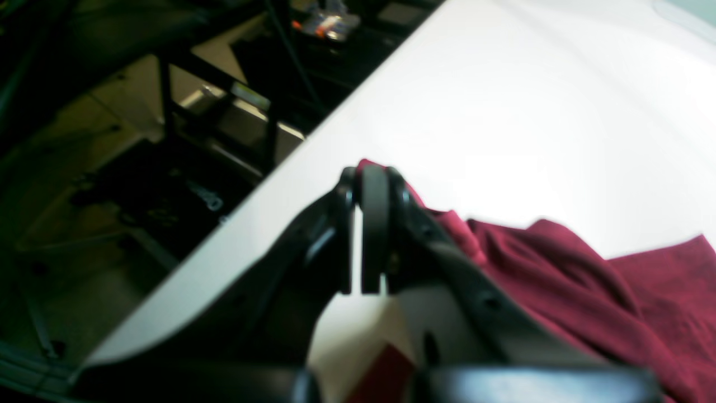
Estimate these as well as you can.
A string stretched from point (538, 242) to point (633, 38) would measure 34.9 centimeters.
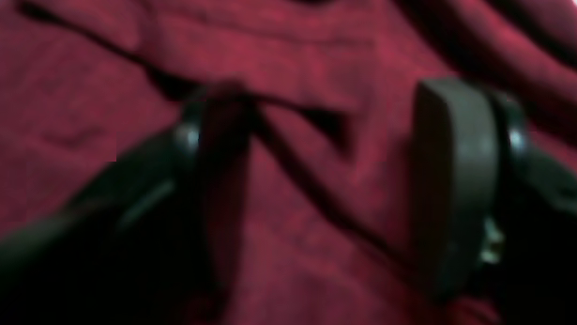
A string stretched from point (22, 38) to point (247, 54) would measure 6.3 centimeters.
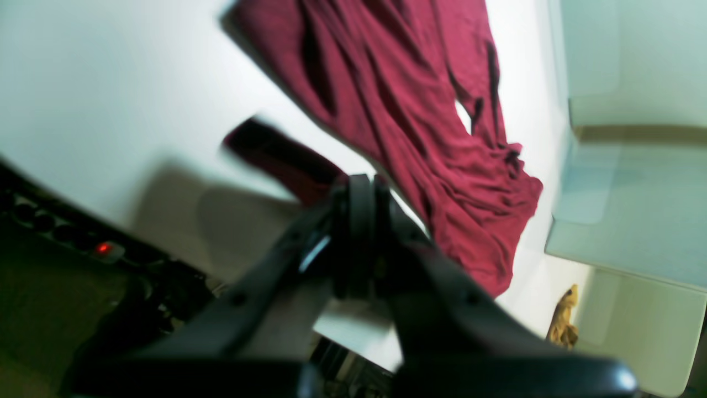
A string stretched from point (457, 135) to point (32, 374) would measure 114.1 centimeters.
